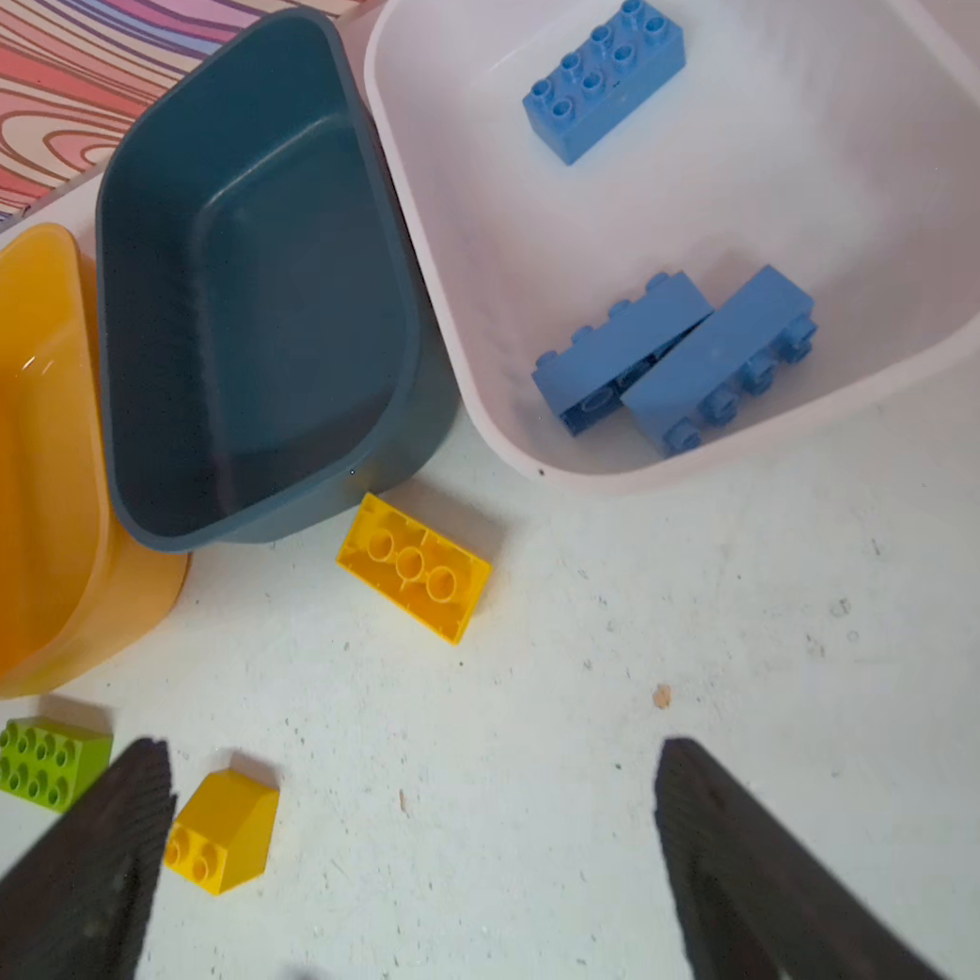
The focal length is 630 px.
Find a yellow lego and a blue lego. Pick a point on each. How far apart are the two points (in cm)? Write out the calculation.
Yellow lego: pixel (431, 577), depth: about 25.1 cm
Blue lego: pixel (606, 76), depth: about 27.5 cm
Offset in the image plane: about 21.3 cm
Depth offset = 27.5 - 25.1 = 2.4 cm
Total distance = sqrt(offset in the image plane^2 + depth offset^2) = sqrt(21.3^2 + 2.4^2) = 21.4 cm
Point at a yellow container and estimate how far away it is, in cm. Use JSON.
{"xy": [29, 586], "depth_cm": 39.1}
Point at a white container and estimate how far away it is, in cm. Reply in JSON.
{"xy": [831, 150], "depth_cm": 23.9}
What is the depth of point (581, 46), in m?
0.286
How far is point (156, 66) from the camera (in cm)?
46.1
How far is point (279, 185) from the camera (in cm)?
38.3
